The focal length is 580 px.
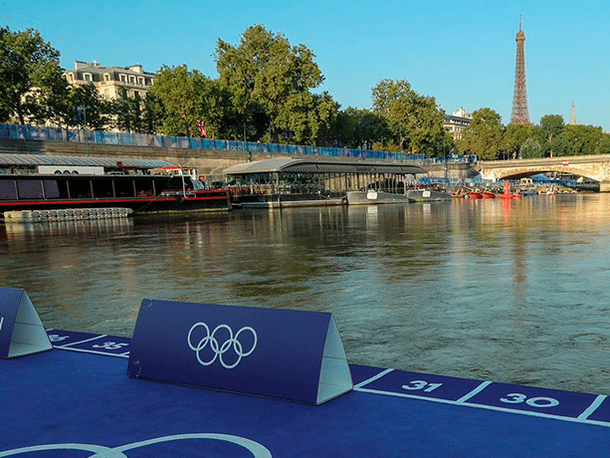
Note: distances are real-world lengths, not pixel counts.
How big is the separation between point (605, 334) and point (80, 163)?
44.4 metres

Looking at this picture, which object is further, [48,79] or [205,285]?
[48,79]

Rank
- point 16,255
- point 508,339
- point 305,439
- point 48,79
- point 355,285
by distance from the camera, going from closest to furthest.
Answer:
point 305,439
point 508,339
point 355,285
point 16,255
point 48,79

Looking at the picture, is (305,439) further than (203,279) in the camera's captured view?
No

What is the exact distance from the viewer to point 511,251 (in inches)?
722

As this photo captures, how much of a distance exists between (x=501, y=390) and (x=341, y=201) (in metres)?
59.2

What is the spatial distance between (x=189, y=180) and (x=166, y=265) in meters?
36.8

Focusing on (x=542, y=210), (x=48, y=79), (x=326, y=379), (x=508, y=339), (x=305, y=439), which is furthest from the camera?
(x=48, y=79)

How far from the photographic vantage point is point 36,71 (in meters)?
57.8

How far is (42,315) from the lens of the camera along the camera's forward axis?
10.9 m

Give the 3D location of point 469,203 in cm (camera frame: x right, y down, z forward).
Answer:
(1810, -280, 6337)

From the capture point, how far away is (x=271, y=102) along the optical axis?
79474 millimetres

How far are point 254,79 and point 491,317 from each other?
74751 millimetres

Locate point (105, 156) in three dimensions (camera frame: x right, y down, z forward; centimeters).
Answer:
(-1877, -681, 5558)

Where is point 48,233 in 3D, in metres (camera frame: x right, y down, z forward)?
(-13.36, 0.23, 30.77)

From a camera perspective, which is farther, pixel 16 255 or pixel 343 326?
pixel 16 255

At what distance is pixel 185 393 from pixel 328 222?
29.9 meters

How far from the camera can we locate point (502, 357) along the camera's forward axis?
723 centimetres

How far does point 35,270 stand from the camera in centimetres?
1672

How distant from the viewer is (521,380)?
250 inches

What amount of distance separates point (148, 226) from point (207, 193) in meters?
16.4

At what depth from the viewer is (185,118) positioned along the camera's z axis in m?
72.5

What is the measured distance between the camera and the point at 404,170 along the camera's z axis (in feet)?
250
